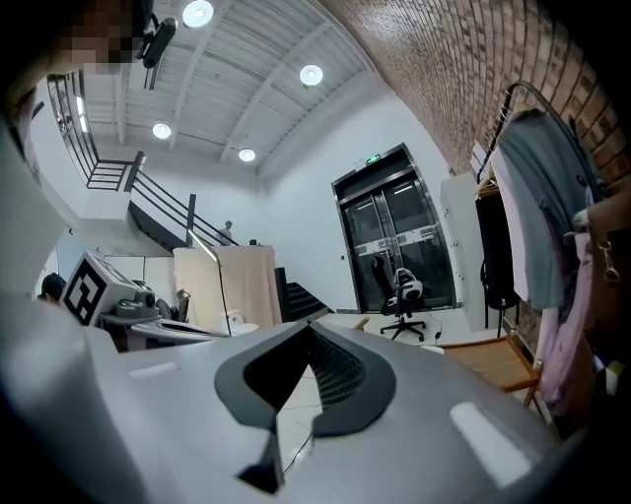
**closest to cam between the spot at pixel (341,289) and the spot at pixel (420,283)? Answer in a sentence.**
Of the spot at pixel (341,289) and the spot at pixel (420,283), nearest the camera position is the spot at pixel (420,283).

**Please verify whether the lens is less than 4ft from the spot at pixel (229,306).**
No.

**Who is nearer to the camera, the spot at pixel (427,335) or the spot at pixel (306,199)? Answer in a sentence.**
Comparing the spot at pixel (427,335) with the spot at pixel (306,199), the nearer to the camera is the spot at pixel (427,335).

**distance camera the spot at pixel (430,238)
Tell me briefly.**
The depth of the spot at pixel (430,238) is 7.6ft.

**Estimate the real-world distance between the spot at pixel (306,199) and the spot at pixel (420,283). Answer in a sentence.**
The distance from the spot at pixel (306,199) to the spot at pixel (420,283) is 11.5ft.

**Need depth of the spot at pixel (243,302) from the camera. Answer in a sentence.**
The spot at pixel (243,302) appears at a camera distance of 8.2ft.

